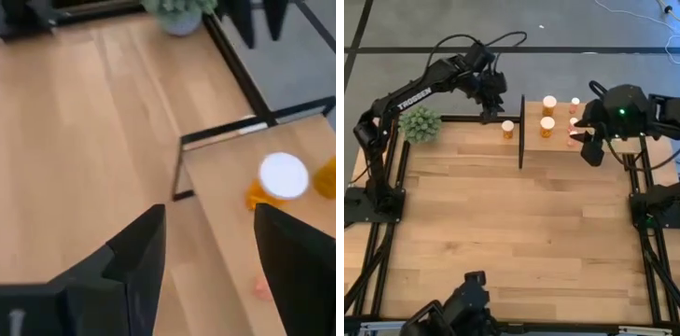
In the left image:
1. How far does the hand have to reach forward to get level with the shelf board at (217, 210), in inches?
7.4 in
